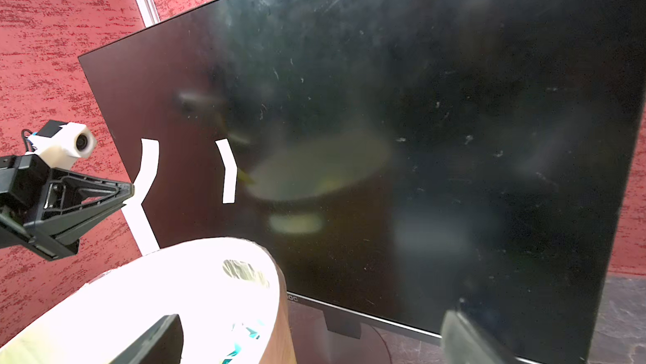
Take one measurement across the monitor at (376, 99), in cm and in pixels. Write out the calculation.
Real span ≈ 51.7 cm
Opposite edges: (116, 41), (631, 156)
Apparent span = √((631 - 116)² + (156 - 41)²) = 528 px
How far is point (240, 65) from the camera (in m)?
0.290
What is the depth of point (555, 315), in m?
0.233
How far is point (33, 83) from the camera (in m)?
0.633
